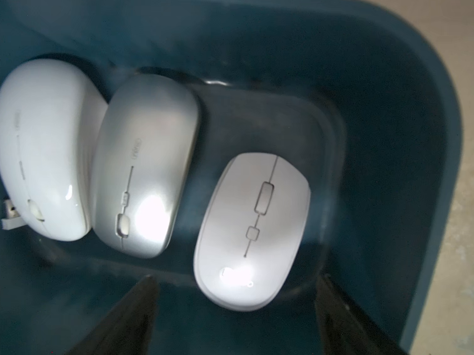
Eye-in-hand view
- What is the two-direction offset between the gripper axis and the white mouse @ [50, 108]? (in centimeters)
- Left 10.4 centimeters / up 6.5 centimeters
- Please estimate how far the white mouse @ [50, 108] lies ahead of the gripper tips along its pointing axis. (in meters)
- Around 0.054 meters
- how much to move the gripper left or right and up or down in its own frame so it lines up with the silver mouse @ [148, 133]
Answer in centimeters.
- Left 5.1 centimeters / up 5.3 centimeters
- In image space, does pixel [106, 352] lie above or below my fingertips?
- Below
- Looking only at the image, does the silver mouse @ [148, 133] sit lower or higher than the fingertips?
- Higher
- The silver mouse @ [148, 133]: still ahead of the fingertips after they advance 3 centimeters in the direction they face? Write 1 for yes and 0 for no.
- 1
